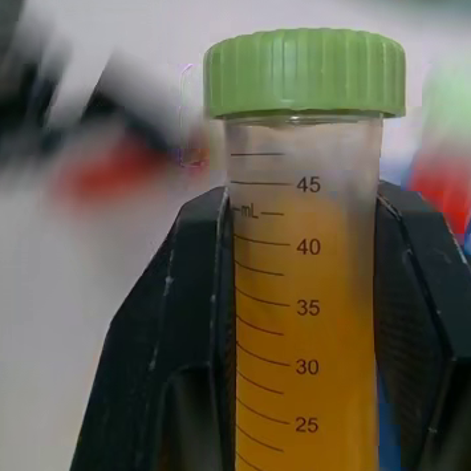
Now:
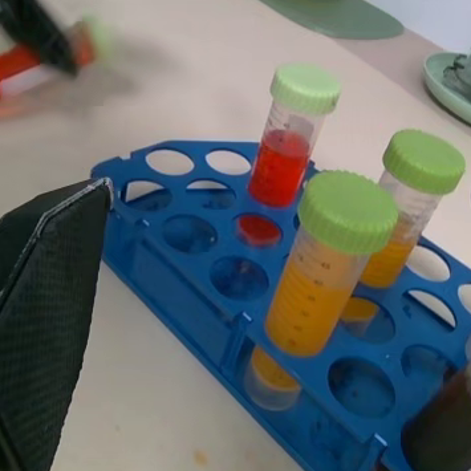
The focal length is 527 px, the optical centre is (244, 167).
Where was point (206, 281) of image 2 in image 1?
hidden
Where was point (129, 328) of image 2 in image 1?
hidden
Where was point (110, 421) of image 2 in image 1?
out of view
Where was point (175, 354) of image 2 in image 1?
hidden
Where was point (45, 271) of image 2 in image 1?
on the gripper
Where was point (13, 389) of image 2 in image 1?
on the gripper
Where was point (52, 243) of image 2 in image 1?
on the gripper
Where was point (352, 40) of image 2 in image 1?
out of view
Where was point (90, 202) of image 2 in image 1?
on the gripper
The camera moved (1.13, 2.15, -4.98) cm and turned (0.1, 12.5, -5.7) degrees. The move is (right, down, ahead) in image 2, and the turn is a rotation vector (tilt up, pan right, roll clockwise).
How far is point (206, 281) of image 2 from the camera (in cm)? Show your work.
In image 1: hidden, so can't triangulate
Depth by eye ≈ 23.6 cm
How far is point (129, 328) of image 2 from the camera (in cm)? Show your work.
In image 1: hidden, so can't triangulate
Depth by eye ≈ 26.2 cm
